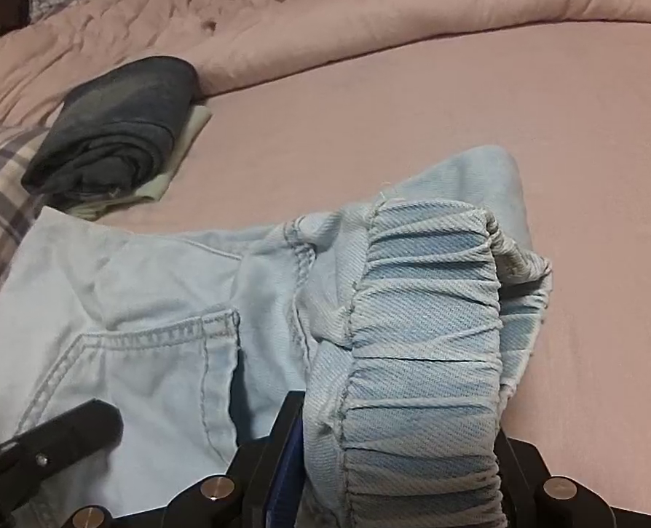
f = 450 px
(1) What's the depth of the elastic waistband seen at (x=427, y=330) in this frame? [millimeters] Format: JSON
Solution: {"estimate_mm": 82}
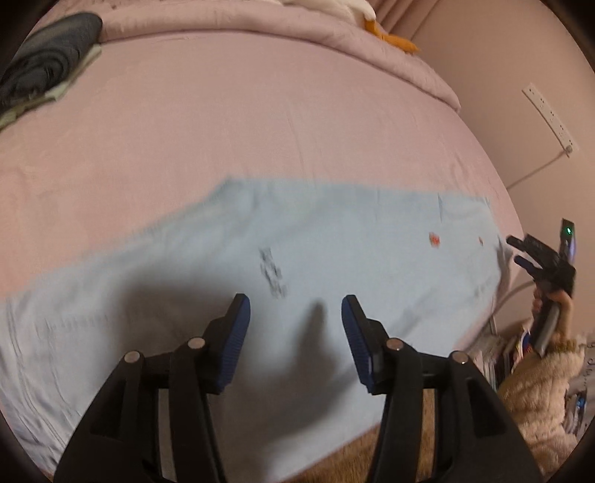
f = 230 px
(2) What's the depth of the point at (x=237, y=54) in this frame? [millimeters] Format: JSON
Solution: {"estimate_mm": 270}
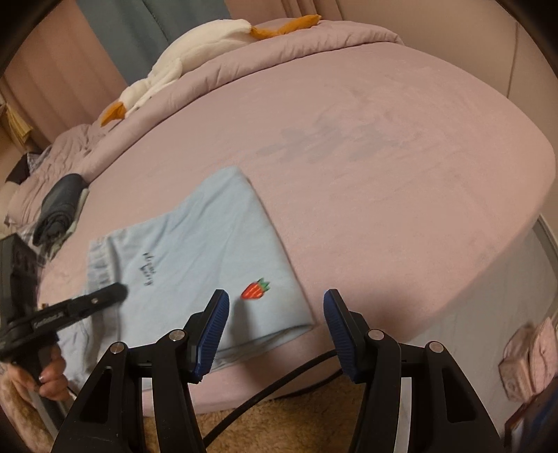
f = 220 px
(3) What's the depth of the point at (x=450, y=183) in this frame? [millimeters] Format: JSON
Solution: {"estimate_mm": 157}
